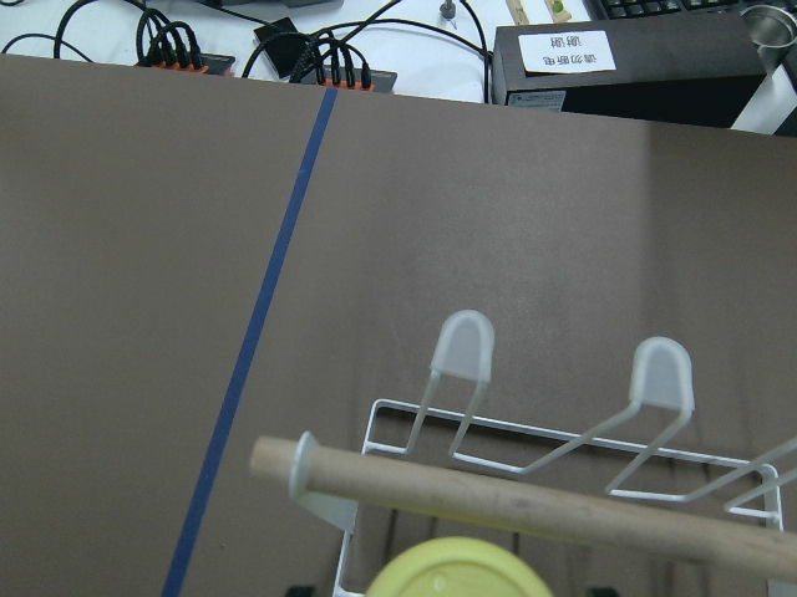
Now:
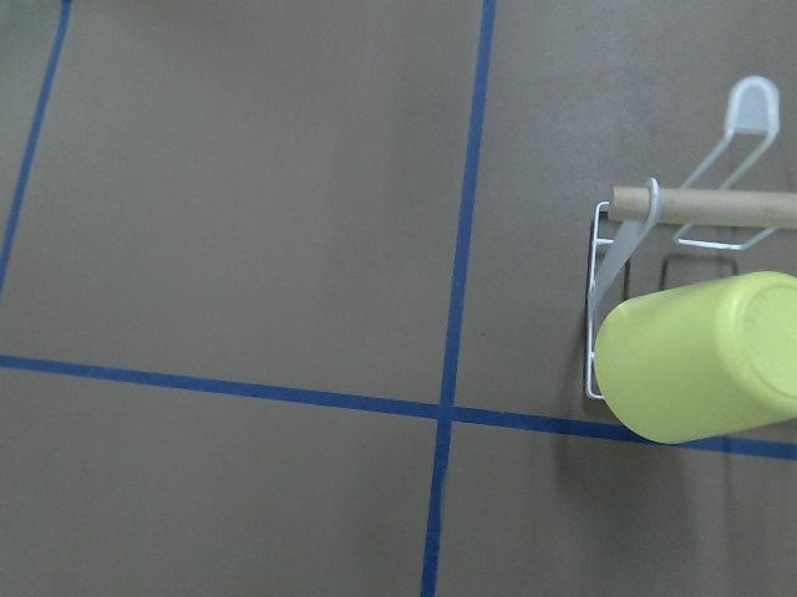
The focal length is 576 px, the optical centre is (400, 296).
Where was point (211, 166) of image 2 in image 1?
out of view
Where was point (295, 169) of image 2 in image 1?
[53, 312]
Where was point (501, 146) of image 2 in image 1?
[288, 316]
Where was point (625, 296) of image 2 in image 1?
[394, 514]
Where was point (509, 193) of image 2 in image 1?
[287, 372]
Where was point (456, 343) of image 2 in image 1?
[186, 556]
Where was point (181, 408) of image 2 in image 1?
out of view
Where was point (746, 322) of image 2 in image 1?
out of view
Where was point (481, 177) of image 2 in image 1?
[259, 349]
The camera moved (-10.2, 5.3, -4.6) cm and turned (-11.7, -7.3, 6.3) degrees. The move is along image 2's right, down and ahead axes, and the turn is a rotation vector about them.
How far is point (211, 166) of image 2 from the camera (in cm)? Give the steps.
Same point in image 1: out of view, so can't triangulate
Estimated depth ≈ 47.6 cm
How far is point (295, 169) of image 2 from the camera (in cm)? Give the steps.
Same point in image 1: (53, 312)
Lens distortion: small
With the camera's turn undone = (53, 312) rotated by (11.7, 7.3, -6.3) degrees = (141, 229)
Parallax in x = 141 − 295 = -154 px
Pixels from centre = 141 − 400 = -259 px
Depth = (focal length × move right − pixels from centre × move ahead) ÷ parallax = (576 × (-10.2) − (-259) × (-4.6)) ÷ (-154) = (-5875.2 − 1191.4) ÷ (-154) = -7066.6 ÷ (-154) = 45.9 cm
